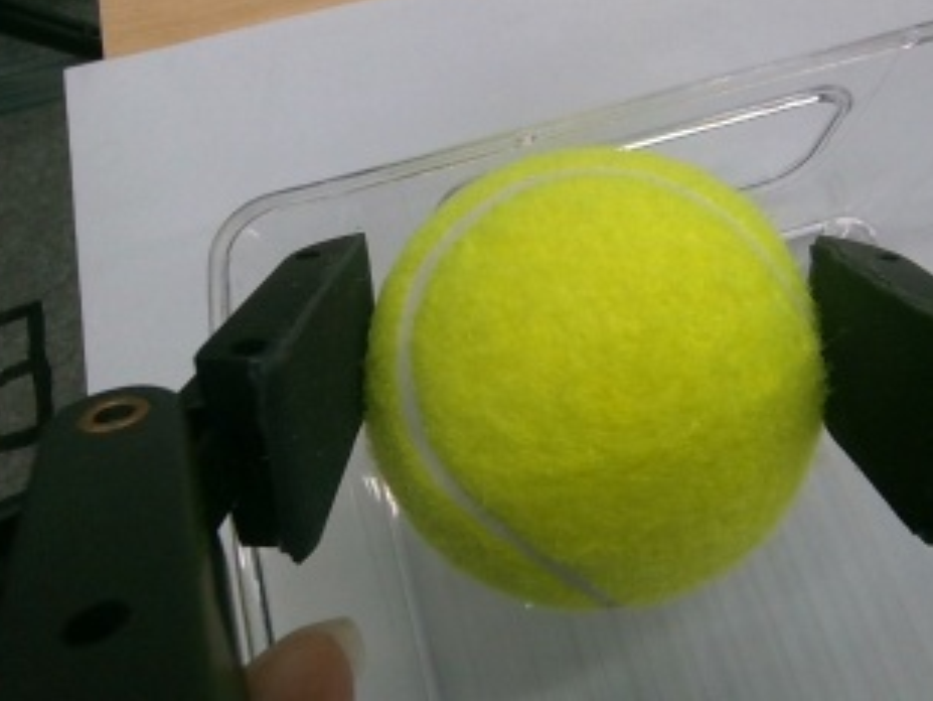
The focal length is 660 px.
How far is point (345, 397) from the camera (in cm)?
9.5
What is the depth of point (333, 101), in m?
0.208
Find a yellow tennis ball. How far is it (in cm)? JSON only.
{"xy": [593, 379], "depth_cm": 8.4}
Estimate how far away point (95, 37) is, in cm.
100.3
